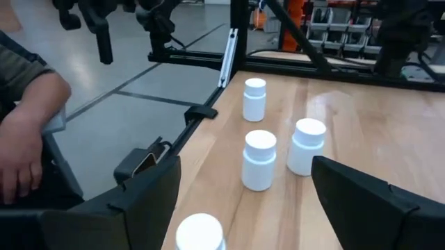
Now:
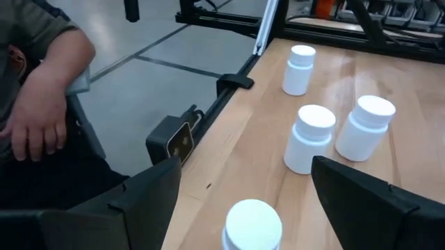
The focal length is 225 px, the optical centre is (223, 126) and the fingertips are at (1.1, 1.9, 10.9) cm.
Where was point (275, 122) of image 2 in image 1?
[236, 146]
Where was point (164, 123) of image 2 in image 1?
[131, 156]
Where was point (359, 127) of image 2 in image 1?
[300, 146]
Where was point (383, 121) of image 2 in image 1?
[318, 139]
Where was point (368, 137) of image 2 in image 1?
[308, 153]
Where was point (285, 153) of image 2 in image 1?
[242, 173]
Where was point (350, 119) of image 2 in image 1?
[293, 139]
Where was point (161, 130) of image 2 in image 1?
[128, 162]
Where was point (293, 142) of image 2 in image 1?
[245, 163]
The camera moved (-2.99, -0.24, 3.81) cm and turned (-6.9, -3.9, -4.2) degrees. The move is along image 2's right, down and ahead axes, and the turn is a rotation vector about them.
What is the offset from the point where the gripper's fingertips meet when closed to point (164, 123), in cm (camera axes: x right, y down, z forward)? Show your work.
In image 1: (131, 156)
Lens distortion: small
With the camera's turn undone = (131, 156) rotated by (6.9, 3.9, 4.2) degrees = (148, 122)
Shift in x = 148 - 164 = -16 px
Pixels from centre = 148 - 223 = -75 px
Depth = (focal length * move right - pixels from centre * move ahead) / shift = (225 * (-2.99) - (-75) * 3.81) / (-16) = (-672.75 - (-285.75)) / (-16) = -387 / (-16) = 24.2 cm
Right of the camera = (x - centre x) * depth / focal length = (164 - 223) * 24.2 / 225 = -6.3 cm
Down from the camera = (y - centre y) * depth / focal length = (123 - 126) * 24.2 / 225 = -0.3 cm
Offset = (right, down, depth) - fingertips = (-6.3, -0.3, 24.2) - (1.1, 1.9, 10.9) = (-7.4, -2.2, 13.3) cm
Between the fingers? no
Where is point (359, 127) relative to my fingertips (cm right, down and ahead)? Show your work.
In image 1: (300, 146)
Lens distortion: small
With the camera's turn undone = (300, 146) rotated by (6.9, 3.9, 4.2) degrees = (316, 125)
Shift in x = 316 - 359 = -43 px
Pixels from centre = 316 - 223 = 93 px
Depth = (focal length * move right - pixels from centre * move ahead) / shift = (225 * (-2.99) - 93 * 3.81) / (-43) = (-672.75 - 354.33) / (-43) = -1027.08 / (-43) = 23.9 cm
Right of the camera = (x - centre x) * depth / focal length = (359 - 223) * 23.9 / 225 = 14.4 cm
Down from the camera = (y - centre y) * depth / focal length = (127 - 126) * 23.9 / 225 = 0.1 cm
Offset = (right, down, depth) - fingertips = (14.4, 0.1, 23.9) - (1.1, 1.9, 10.9) = (13.3, -1.8, 13.0) cm
Between the fingers? no
